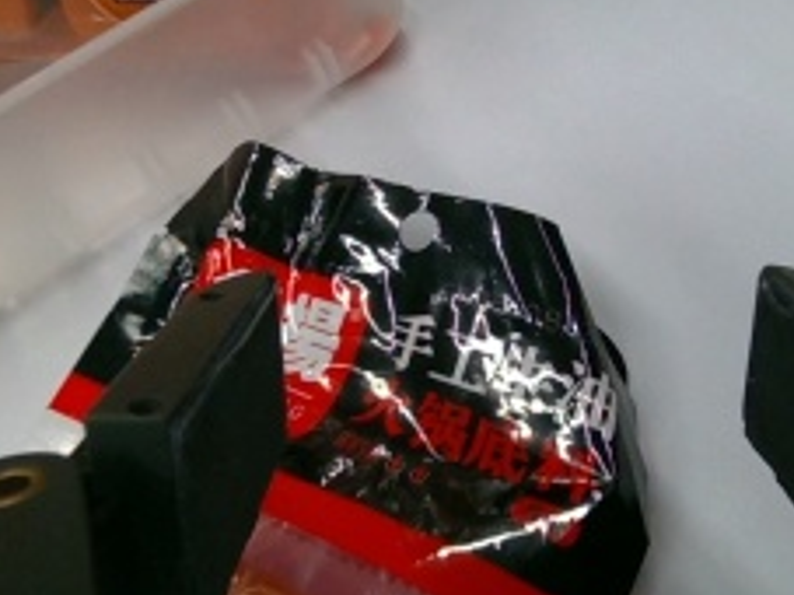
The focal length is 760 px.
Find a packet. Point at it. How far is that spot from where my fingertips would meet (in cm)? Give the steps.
Where the fingertips would meet: pixel (510, 310), depth ≈ 11.2 cm
Packet: pixel (459, 470), depth ≈ 12.4 cm
Ahead = object depth - fingertip depth = 12.4 - 11.2 = 1.2 cm
Right of the fingertips ≈ -0.7 cm
Down from the fingertips ≈ 2.7 cm
Distance = sqrt(ahead^2 + right^2 + down^2) = sqrt(1.2^2 + (-0.7)^2 + 2.7^2) = 3.0 cm
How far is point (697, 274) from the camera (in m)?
0.155
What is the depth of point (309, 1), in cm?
17.9
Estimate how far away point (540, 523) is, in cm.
11.8
